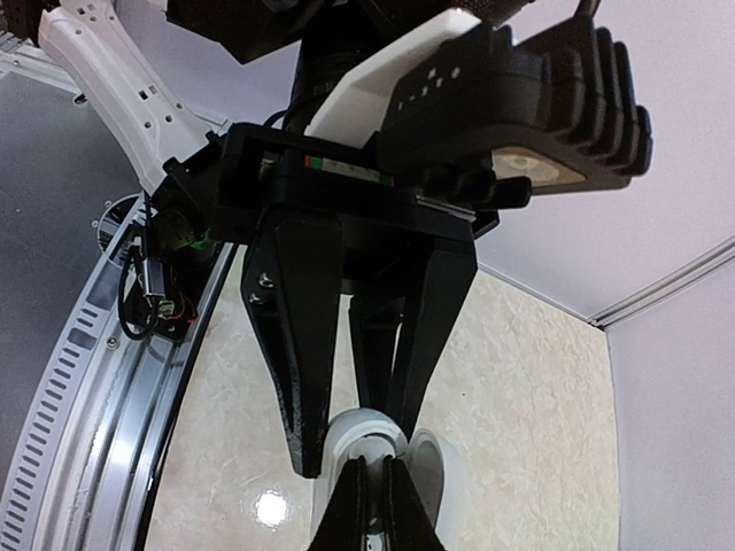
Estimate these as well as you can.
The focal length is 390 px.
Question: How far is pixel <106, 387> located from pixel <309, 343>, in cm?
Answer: Somewhere around 30.3 cm.

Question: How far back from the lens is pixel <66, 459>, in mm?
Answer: It's about 243 mm away.

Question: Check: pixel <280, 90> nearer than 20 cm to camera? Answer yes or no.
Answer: no

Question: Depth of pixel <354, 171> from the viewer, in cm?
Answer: Roughly 11.6 cm from the viewpoint.

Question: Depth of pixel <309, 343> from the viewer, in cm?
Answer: The camera is 10.5 cm from pixel <309, 343>.

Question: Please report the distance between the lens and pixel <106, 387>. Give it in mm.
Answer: Depth: 292 mm.

